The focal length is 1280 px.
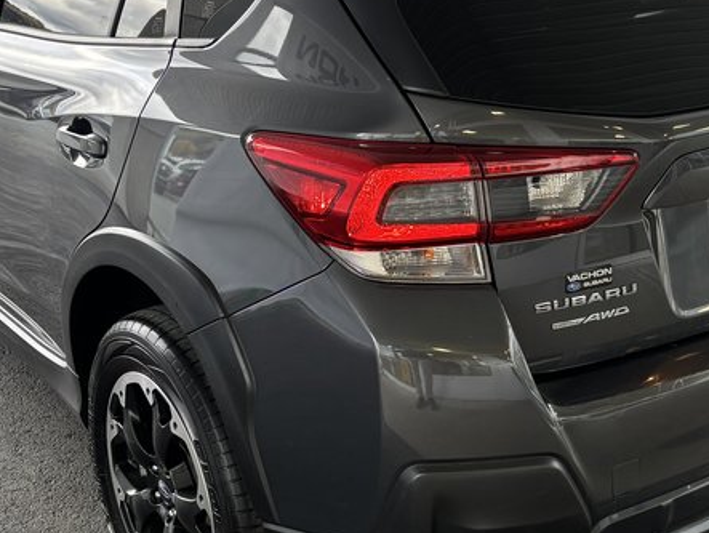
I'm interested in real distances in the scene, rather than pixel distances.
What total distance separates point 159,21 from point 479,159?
3.13ft

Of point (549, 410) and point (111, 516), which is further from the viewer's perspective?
point (111, 516)

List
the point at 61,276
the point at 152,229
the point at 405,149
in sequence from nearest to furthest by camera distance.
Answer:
the point at 405,149
the point at 152,229
the point at 61,276

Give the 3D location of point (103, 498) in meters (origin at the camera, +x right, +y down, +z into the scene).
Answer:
(-0.59, 0.55, 3.11)

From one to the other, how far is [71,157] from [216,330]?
2.32 ft

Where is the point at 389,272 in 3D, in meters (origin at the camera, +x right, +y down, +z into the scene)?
(0.06, 0.01, 2.20)

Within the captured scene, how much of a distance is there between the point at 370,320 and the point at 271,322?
9.1 inches

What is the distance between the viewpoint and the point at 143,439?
2.90m

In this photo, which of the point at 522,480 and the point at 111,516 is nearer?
the point at 522,480

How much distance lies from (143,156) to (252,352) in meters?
0.53

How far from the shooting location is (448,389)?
2174mm

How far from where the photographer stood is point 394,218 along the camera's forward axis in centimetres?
218

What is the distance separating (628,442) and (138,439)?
1160mm

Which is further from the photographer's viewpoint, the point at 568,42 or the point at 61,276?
the point at 61,276

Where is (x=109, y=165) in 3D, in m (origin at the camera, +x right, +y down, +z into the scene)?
(-0.52, -0.22, 2.78)

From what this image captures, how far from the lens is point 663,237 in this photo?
2319 millimetres

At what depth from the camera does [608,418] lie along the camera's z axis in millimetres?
2247

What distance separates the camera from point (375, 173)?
218cm

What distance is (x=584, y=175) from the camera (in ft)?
7.23

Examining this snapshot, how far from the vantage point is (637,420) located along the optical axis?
2.27 meters

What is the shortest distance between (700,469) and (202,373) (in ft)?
3.20

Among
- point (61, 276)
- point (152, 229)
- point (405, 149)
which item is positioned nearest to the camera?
point (405, 149)

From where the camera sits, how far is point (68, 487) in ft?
11.8
